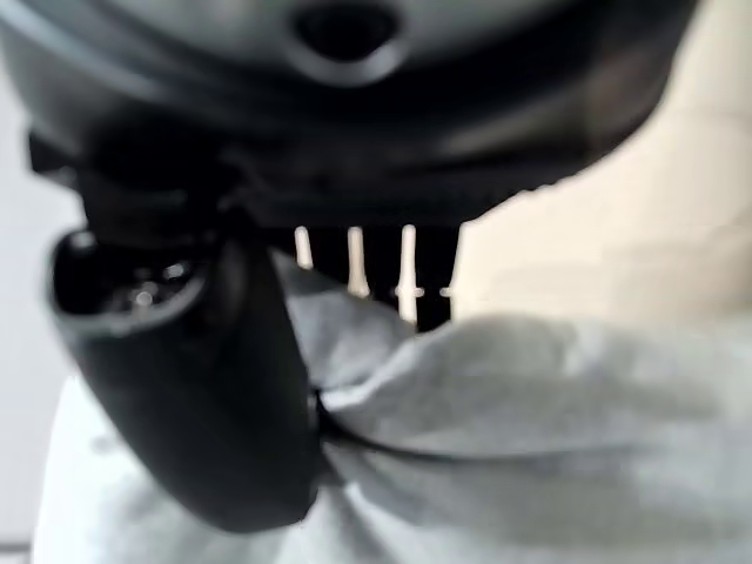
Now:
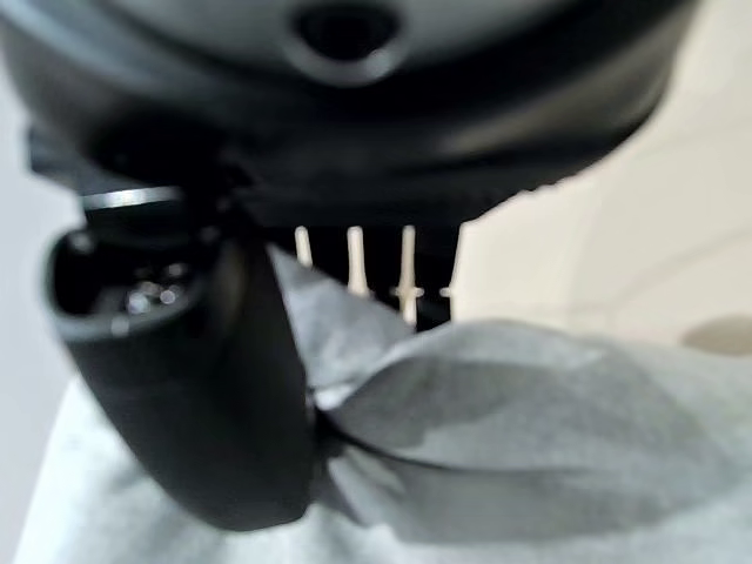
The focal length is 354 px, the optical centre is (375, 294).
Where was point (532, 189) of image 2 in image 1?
on the gripper
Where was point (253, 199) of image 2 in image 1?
on the gripper
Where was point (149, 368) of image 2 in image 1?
on the gripper
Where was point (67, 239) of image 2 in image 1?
on the gripper
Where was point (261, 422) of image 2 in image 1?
on the gripper
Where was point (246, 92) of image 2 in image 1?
on the gripper
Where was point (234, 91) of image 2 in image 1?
on the gripper
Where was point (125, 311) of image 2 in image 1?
on the gripper
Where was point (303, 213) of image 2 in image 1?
on the gripper
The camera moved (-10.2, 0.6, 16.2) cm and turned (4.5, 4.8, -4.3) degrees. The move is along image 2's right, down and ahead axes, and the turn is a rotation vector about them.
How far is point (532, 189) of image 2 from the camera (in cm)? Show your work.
In image 1: it moves with the camera, so can't triangulate
Depth by eye ≈ 6.6 cm
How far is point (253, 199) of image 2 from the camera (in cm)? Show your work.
In image 1: it moves with the camera, so can't triangulate
Depth by eye ≈ 6.0 cm
